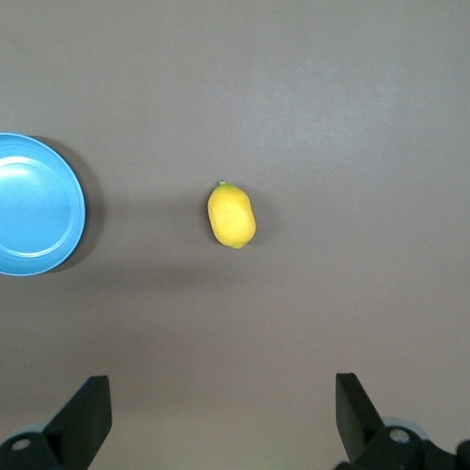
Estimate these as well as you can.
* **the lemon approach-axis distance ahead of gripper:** 34.6 cm.
